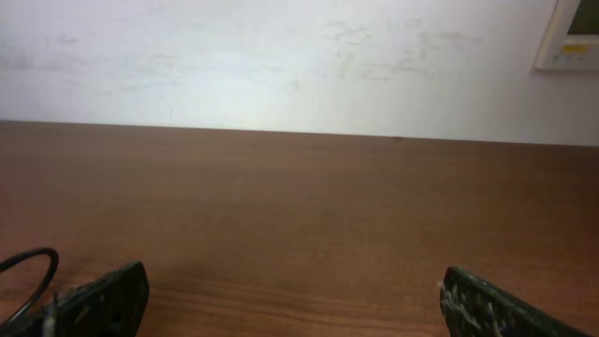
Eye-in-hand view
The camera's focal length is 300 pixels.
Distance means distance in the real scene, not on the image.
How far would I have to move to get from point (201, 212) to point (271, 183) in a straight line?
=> 11.4 cm
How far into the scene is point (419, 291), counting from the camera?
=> 29.2 cm
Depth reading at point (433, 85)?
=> 56.1 cm
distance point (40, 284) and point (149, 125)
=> 42.9 cm
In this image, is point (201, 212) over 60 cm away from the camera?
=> no
